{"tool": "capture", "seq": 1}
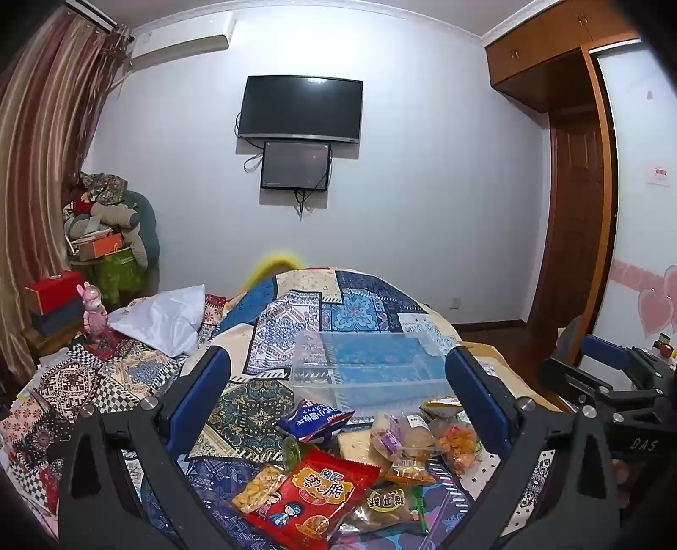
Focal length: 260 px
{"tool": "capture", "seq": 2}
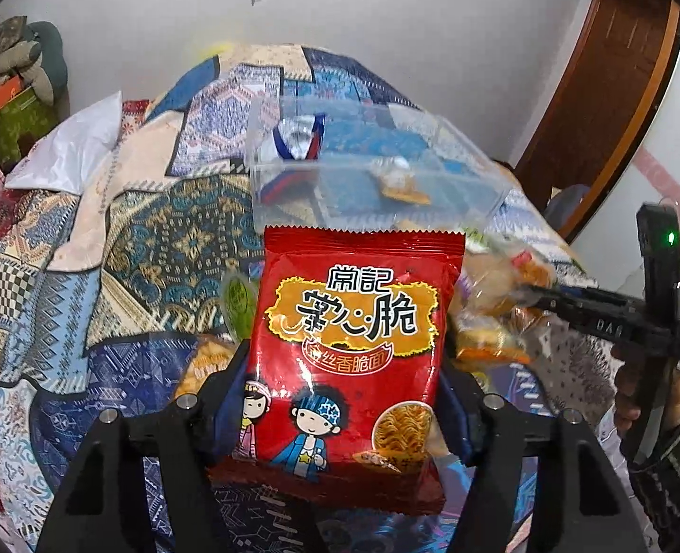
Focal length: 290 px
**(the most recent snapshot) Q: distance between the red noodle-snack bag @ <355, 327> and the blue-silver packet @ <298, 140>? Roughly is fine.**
about 0.22m

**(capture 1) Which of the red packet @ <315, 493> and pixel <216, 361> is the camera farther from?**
the red packet @ <315, 493>

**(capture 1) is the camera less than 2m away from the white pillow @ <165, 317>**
yep

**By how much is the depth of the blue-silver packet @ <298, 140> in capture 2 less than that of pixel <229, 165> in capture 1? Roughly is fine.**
1.13m

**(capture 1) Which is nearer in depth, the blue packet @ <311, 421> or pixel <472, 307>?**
the blue packet @ <311, 421>

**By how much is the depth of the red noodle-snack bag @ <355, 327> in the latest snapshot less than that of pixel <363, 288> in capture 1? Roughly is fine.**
0.71m

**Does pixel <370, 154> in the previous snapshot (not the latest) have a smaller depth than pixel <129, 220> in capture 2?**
nope

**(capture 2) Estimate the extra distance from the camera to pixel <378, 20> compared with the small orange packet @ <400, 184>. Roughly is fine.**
about 0.76m

